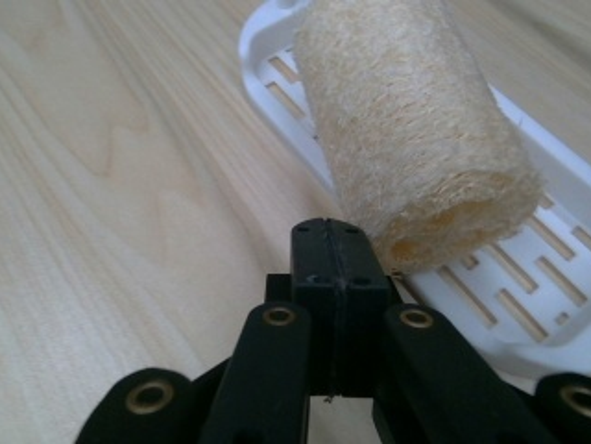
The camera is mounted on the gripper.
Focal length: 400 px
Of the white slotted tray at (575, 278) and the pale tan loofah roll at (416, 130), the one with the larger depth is the white slotted tray.
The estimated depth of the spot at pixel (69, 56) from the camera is 17.0cm.
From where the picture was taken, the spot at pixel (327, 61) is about 11.1cm away.
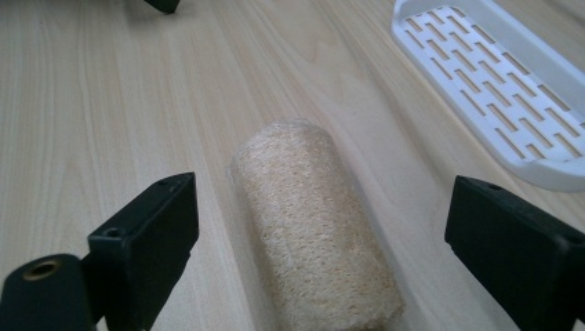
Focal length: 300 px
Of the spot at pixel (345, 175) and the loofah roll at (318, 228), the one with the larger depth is the spot at pixel (345, 175).
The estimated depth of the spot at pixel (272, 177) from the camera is 11.4cm.
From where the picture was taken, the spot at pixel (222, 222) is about 15.6cm away.
